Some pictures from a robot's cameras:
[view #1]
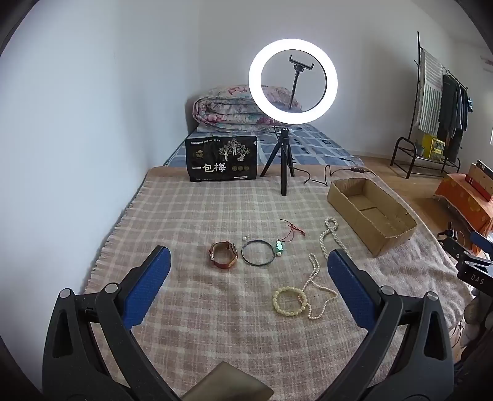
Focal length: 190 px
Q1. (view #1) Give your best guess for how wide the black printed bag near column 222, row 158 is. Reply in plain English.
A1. I'd estimate 14.8 cm.

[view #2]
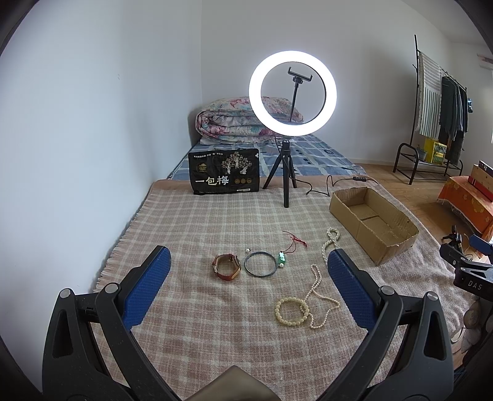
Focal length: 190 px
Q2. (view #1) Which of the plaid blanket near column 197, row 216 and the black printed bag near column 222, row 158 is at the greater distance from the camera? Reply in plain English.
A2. The black printed bag is further away.

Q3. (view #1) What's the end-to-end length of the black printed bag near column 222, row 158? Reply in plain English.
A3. It measures roughly 23.8 cm.

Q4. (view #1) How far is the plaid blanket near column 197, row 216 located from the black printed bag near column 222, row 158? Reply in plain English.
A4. Close to 22.4 cm.

